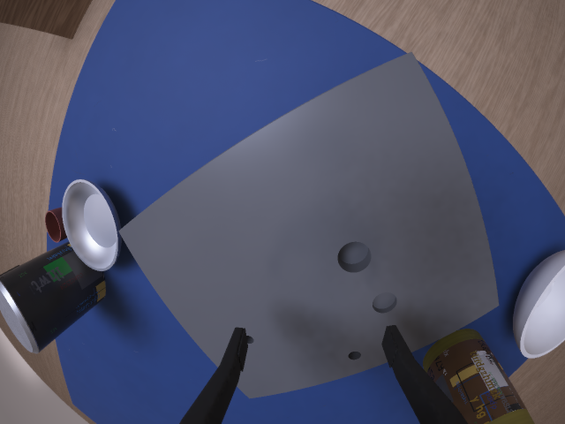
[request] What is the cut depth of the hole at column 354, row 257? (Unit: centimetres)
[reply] 1.1cm
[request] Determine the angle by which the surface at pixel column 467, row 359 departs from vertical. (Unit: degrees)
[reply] 0°
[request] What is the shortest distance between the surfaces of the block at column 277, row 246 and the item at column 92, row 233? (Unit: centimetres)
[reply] 1.5cm
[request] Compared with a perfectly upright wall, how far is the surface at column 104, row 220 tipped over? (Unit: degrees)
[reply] 90°
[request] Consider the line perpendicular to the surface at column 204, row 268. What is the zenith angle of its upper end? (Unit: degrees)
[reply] 0°
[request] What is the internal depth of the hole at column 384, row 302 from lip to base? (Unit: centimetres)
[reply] 0.5cm
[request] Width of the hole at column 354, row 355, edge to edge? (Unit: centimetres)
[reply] 0.9cm
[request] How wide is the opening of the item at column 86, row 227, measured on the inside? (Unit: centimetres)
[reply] 7.8cm
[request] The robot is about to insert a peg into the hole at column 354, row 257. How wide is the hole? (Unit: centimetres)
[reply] 1.9cm
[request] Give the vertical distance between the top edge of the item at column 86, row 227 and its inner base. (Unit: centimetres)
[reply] 1.7cm
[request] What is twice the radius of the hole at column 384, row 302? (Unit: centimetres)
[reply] 1.5cm
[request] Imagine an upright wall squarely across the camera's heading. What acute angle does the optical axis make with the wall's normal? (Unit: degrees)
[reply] 73°
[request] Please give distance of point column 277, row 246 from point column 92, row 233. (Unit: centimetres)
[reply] 19.0cm
